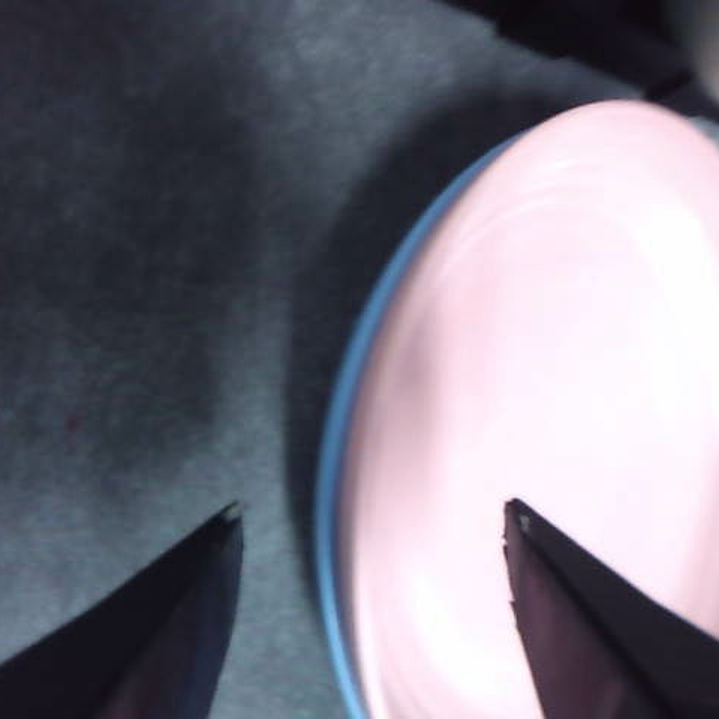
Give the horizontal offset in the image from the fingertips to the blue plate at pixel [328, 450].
Left 1.0 centimetres

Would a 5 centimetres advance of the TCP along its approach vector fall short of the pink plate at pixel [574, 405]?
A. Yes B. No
A.

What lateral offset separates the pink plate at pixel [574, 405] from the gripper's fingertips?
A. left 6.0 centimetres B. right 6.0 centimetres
B.

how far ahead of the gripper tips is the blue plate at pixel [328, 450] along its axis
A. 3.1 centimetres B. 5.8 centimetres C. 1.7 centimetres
C.

